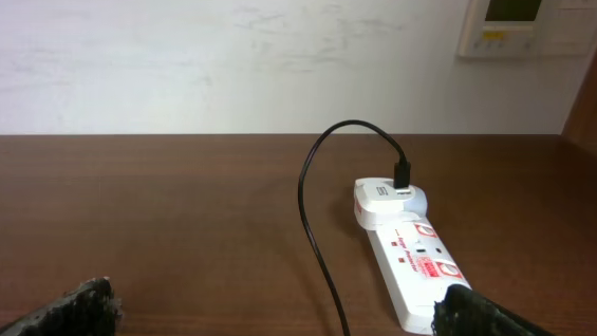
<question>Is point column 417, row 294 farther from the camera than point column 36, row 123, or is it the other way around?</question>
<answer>Point column 36, row 123</answer>
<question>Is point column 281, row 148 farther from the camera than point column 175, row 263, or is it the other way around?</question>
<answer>Point column 281, row 148</answer>
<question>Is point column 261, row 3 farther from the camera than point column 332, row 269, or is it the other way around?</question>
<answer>Point column 261, row 3</answer>
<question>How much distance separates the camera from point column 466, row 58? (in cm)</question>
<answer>59.6 centimeters</answer>
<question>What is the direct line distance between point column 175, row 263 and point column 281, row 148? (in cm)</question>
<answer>29.3 centimeters</answer>
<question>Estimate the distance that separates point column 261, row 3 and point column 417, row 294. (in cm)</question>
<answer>46.7 centimeters</answer>
